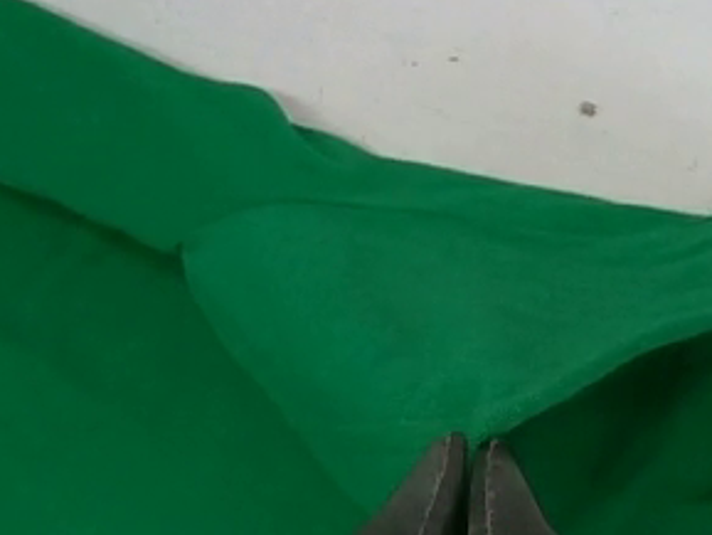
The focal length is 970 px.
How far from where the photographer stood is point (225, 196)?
1.184 ft

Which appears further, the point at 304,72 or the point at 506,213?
the point at 304,72

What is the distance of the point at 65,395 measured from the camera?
37.5 cm

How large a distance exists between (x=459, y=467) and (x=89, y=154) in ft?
0.940

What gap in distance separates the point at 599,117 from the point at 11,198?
23.3cm

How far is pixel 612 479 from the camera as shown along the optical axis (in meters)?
0.294

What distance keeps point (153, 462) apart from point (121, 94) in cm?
14.0

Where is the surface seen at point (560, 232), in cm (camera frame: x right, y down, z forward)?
(6.5, -1.1, 30.2)

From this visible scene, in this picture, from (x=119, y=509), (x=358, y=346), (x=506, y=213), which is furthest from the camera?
(x=119, y=509)

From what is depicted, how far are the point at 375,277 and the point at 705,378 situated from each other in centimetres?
10.9

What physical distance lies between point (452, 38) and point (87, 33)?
14.6cm

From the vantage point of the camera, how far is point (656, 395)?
29.5 centimetres

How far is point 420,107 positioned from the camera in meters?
0.368

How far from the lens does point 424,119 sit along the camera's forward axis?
0.366m

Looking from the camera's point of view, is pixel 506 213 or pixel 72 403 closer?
pixel 506 213

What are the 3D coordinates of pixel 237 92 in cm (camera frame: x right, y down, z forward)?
(-4.3, -6.5, 38.1)

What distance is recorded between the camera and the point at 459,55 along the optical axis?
370 millimetres

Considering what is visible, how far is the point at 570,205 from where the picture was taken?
318 mm

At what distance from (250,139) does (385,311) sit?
0.118 metres

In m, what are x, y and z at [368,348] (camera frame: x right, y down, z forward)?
(0.004, 0.023, 0.267)

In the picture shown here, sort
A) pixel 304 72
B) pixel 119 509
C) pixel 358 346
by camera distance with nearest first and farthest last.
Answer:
1. pixel 358 346
2. pixel 119 509
3. pixel 304 72

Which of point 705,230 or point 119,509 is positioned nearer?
point 705,230

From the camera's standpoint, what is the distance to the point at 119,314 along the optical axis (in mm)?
379
